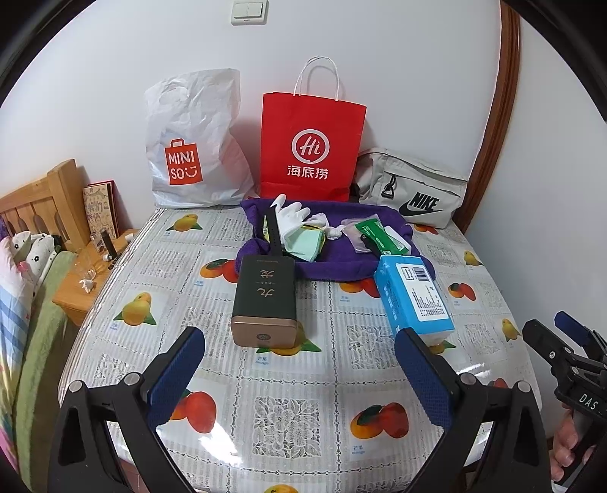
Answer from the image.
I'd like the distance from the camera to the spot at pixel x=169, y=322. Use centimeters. 30.1 centimeters.
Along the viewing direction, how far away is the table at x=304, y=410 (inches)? 9.6 inches.
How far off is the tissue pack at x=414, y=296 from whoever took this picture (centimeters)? 32.2 centimeters.
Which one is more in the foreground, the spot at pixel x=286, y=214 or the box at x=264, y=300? The box at x=264, y=300.
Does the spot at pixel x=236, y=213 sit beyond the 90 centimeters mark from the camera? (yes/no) No.
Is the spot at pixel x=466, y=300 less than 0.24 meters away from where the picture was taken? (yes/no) No.
